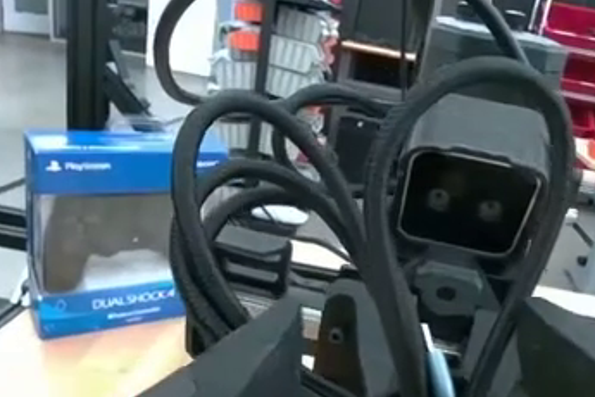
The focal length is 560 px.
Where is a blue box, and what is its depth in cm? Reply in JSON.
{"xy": [97, 171], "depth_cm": 47.7}
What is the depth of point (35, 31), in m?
5.592
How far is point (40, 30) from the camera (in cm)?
553.2
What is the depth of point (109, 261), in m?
0.528
